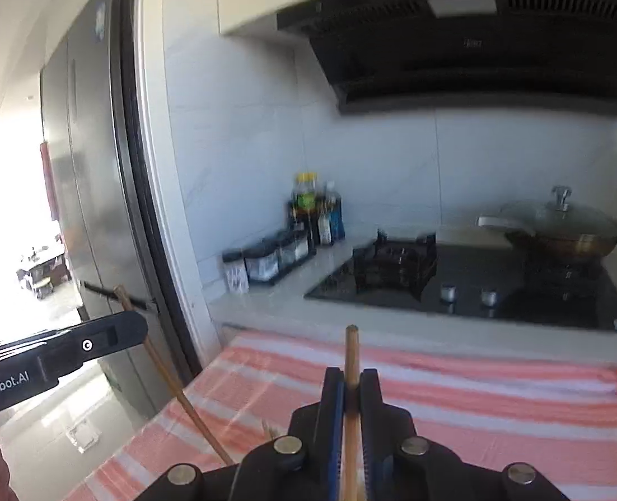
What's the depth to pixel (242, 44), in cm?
90.7 centimetres
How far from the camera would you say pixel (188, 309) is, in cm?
82.6 centimetres
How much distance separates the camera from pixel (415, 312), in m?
0.665 metres
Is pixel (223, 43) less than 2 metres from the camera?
Yep
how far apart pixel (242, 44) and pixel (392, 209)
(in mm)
736 millimetres
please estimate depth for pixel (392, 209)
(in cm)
114.0 centimetres
